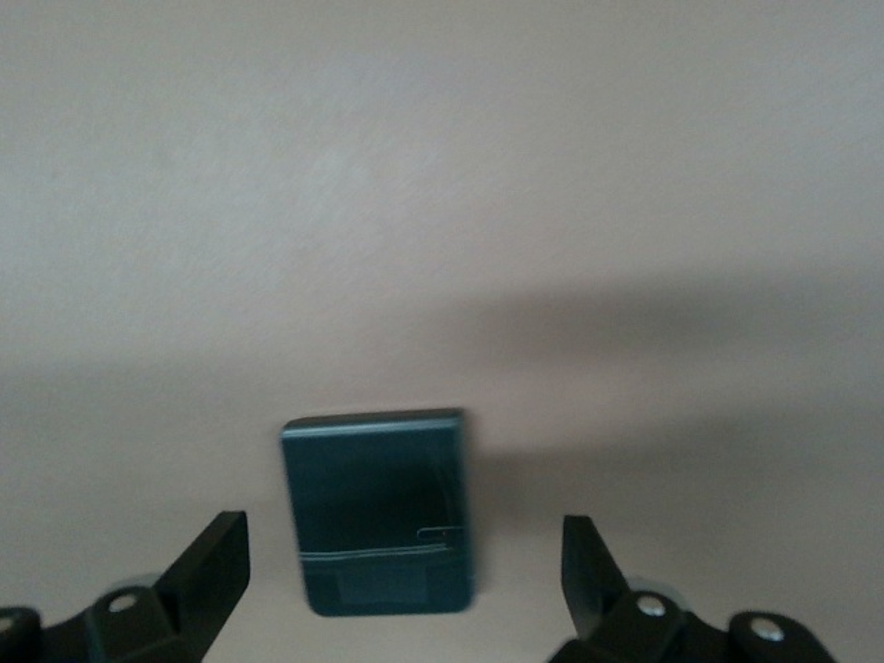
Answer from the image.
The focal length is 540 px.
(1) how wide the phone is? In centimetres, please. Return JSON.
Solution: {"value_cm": 7.1}
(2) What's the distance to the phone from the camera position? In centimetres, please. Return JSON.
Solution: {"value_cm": 21.1}
